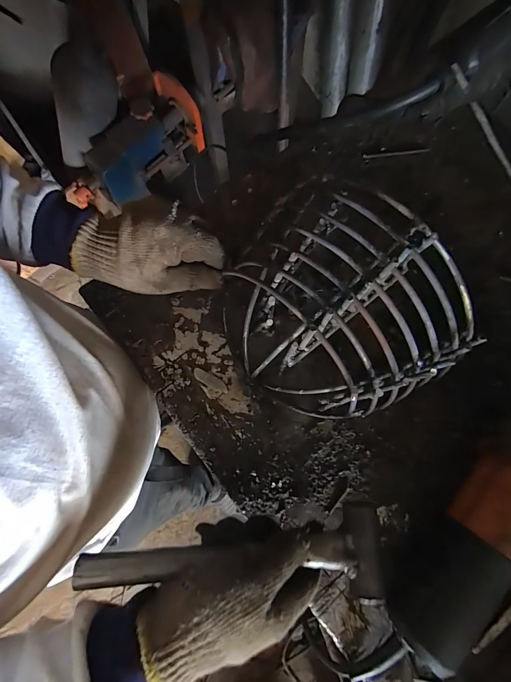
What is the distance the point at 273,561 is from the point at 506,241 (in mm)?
416

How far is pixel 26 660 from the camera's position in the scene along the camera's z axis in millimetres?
211

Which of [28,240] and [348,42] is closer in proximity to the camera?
[28,240]

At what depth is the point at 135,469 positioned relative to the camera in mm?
306

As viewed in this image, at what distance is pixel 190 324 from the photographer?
350mm

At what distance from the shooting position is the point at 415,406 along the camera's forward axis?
0.343 meters

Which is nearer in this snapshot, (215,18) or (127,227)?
(127,227)

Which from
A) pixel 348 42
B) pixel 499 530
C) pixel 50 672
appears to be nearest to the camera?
pixel 50 672

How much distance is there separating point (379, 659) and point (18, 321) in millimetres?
406

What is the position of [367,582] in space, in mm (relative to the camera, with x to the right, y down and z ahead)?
(93, 199, 268)

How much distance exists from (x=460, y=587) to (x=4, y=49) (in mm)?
1820

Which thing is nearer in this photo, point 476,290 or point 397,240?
point 397,240

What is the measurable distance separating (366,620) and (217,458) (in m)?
0.206

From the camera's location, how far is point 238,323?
348mm

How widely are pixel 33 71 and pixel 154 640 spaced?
1.690 metres

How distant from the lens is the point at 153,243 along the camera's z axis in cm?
28.8

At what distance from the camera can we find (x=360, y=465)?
1.094 ft

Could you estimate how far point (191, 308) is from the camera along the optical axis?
1.159 feet

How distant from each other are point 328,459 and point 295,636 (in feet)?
3.562

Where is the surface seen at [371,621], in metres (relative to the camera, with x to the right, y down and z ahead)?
(0.110, 0.264, 0.306)

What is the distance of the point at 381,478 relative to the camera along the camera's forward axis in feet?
1.089

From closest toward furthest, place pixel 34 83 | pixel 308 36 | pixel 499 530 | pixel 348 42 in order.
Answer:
pixel 499 530, pixel 348 42, pixel 308 36, pixel 34 83

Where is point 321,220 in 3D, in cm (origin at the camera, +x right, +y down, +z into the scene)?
(5.6, -10.2, 27.5)
